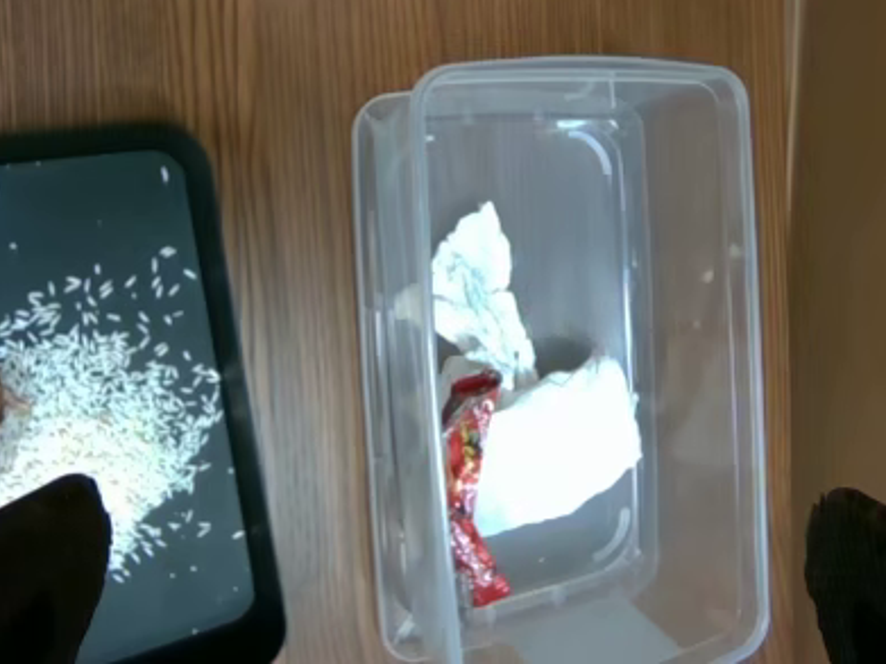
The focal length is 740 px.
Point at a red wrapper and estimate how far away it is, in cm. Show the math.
Location: (476, 388)
Edges: (470, 377), (480, 606)
Size in pixels = √((480 - 470)² + (606 - 377)²) = 229 px
True size ≈ 12.7 cm
Distance from the camera = focal length · true size / size in pixels = 740 · 12.7 / 229 = 41.0 cm
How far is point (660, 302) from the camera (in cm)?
46.4
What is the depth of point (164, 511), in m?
0.370
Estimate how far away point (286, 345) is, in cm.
39.5
